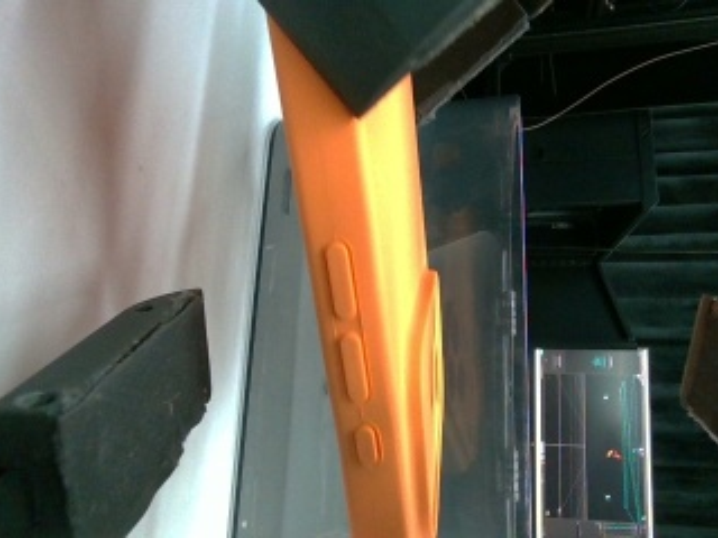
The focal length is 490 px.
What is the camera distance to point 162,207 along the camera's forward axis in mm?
140

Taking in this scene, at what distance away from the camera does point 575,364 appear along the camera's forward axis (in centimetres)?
155.4

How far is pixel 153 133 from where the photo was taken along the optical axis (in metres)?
0.137

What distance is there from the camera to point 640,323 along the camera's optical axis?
197.1 centimetres

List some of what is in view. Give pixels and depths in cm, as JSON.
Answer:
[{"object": "box", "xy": [483, 279], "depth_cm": 15.8}, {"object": "case", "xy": [371, 303], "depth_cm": 6.0}]

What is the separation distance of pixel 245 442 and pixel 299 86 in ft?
0.477

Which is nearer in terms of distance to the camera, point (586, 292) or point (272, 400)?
point (272, 400)

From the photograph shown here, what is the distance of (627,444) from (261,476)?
1.684m

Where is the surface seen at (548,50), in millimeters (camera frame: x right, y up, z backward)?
(515, 595, -1283)

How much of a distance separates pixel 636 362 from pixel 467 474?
1630mm

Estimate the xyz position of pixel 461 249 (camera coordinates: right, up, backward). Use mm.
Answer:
(35, 6, -162)

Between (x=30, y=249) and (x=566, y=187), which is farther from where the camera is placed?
(x=566, y=187)

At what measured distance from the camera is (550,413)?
61.70 inches

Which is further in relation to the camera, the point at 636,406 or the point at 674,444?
the point at 674,444

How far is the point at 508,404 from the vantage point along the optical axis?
14.7 cm

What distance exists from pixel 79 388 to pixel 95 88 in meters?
0.088

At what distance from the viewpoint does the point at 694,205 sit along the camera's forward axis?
1.969 metres

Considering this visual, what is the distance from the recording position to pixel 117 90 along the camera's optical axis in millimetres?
125
